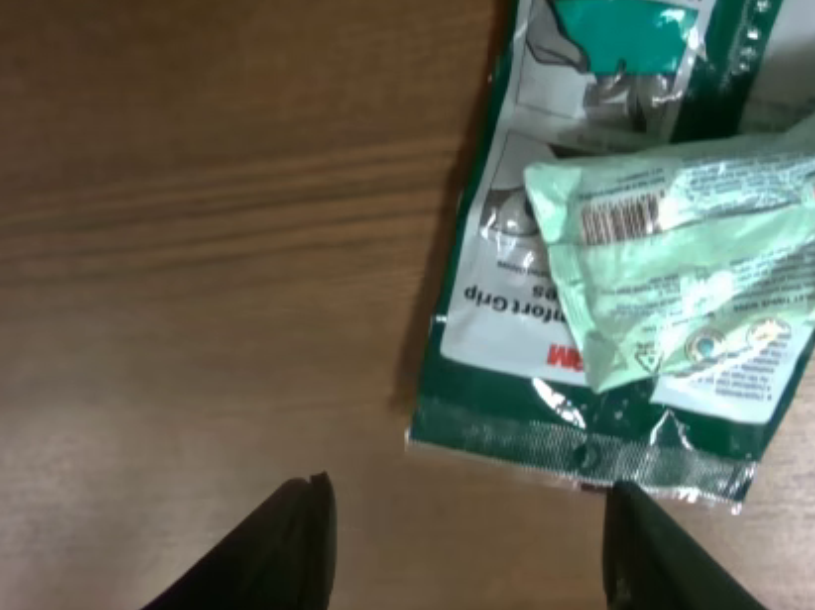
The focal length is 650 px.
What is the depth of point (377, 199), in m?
0.242
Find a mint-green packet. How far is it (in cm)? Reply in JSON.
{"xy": [730, 238], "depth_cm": 19.2}
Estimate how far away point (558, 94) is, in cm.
20.5
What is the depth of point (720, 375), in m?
0.232
